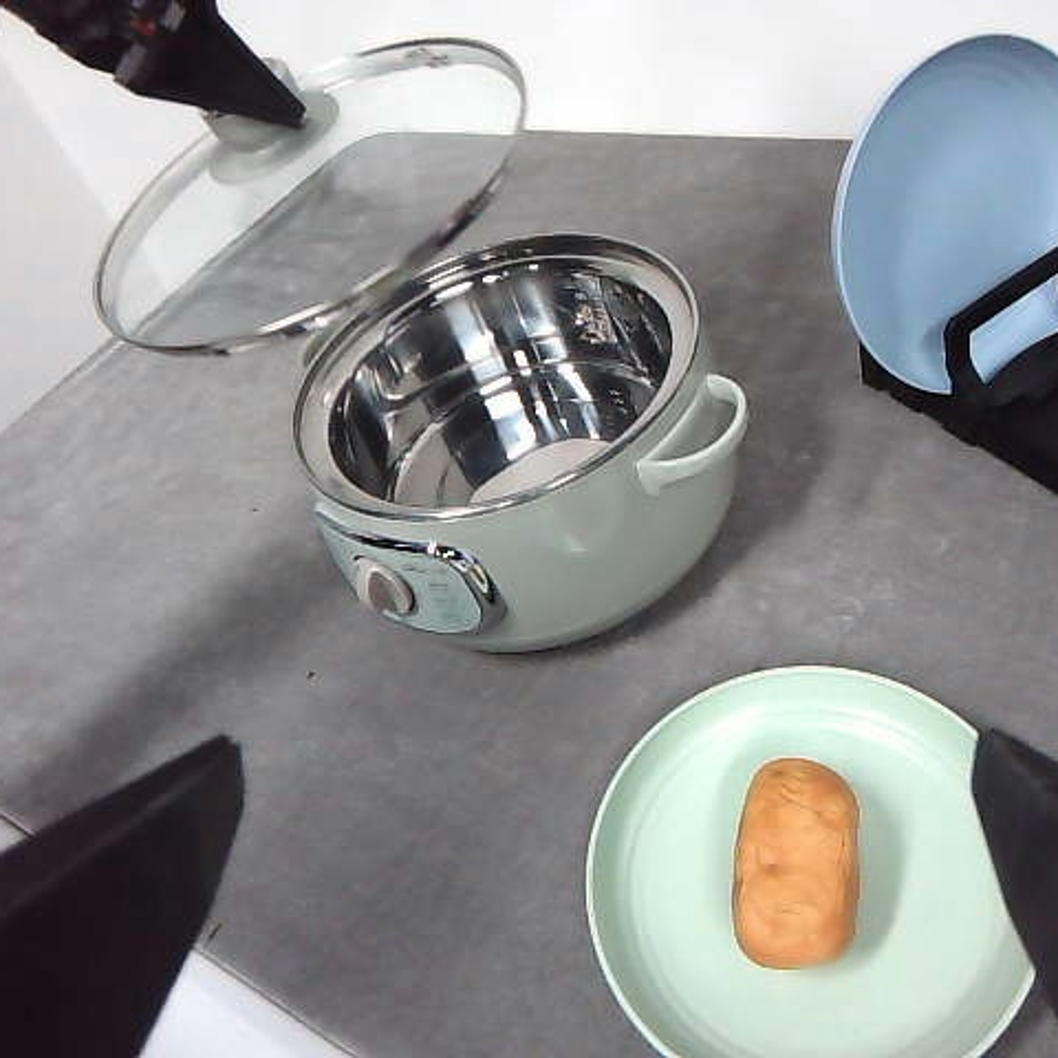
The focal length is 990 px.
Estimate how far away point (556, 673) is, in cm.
57.3
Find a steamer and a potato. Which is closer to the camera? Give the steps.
Steamer: at (512, 441), depth ≈ 67.4 cm
Potato: at (796, 865), depth ≈ 41.0 cm
Compare the depths: 41.0 < 67.4
Answer: potato
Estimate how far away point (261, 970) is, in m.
0.498
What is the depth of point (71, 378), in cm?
93.5
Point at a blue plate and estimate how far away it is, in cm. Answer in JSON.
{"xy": [973, 188], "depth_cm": 60.1}
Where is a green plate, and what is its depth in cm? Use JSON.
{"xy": [655, 882], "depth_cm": 46.8}
